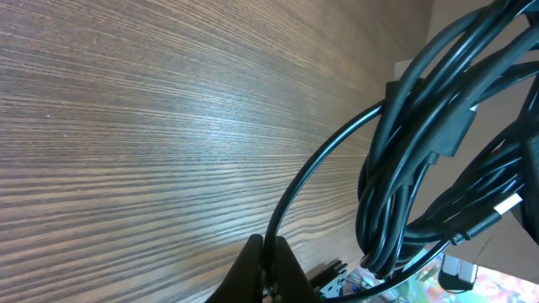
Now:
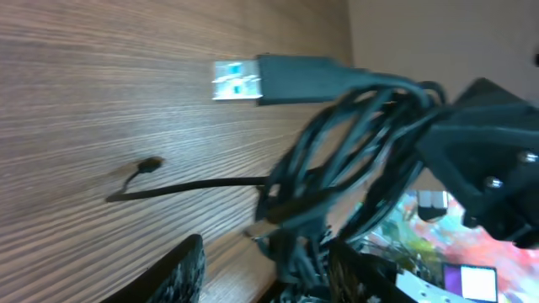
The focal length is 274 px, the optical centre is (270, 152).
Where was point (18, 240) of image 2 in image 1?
[37, 187]
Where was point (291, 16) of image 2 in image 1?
[369, 36]
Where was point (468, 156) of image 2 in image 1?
moved
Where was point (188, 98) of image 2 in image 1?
[246, 89]
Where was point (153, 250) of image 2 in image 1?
[165, 237]
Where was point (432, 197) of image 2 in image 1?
[460, 266]
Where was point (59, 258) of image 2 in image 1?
[71, 219]
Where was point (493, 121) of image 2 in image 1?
moved
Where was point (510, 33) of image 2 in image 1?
out of view
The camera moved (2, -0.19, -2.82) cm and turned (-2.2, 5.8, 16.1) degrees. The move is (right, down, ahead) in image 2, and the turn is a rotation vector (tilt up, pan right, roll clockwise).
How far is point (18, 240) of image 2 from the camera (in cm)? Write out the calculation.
In image 1: (37, 187)
Lens distortion: small
With the camera's turn undone = (37, 187) rotated by (2.2, -5.8, -16.1) degrees = (7, 252)
Parallax in y = 252 - 240 = 12 px
Pixels from centre = 252 - 152 = 100 px
Depth = (focal length * move down - pixels from centre * move ahead) / parallax = (274 * (-0.19) - 100 * (-2.82)) / 12 = (-52.06 - (-282)) / 12 = 229.94 / 12 = 19.2 cm
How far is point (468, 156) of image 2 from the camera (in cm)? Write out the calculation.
In image 1: it moved, so can't triangulate
Depth by eye ≈ 15.5 cm
